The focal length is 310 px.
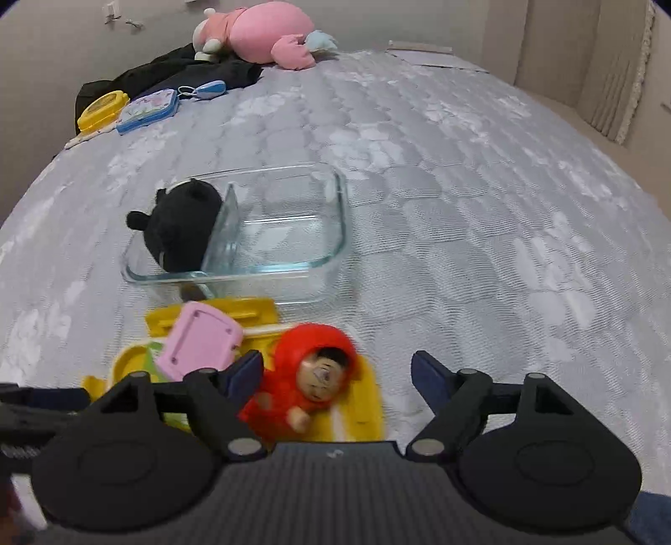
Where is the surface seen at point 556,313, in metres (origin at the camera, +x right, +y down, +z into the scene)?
(0.200, 0.029, 0.230)

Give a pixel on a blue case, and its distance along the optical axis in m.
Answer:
(146, 109), 0.514 m

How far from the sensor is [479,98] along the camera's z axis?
1.941ft

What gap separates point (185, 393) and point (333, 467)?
57mm

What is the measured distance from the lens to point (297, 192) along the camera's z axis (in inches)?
13.22

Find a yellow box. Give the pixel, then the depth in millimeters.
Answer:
(102, 109), 534 millimeters

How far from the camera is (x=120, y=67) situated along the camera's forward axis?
2.687ft

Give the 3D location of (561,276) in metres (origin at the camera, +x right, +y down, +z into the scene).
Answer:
(0.229, -0.005, 0.255)

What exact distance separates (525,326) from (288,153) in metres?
0.35

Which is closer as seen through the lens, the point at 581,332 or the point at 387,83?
the point at 581,332

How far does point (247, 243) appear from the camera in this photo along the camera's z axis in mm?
292

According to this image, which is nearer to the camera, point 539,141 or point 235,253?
point 235,253

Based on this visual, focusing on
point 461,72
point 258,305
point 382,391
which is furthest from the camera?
point 461,72

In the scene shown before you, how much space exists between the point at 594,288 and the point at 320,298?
0.28 metres

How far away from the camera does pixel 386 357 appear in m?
0.21

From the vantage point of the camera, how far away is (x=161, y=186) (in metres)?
0.36

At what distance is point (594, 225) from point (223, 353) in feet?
1.48

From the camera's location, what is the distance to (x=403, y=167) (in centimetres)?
36.8

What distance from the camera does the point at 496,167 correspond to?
37.9cm
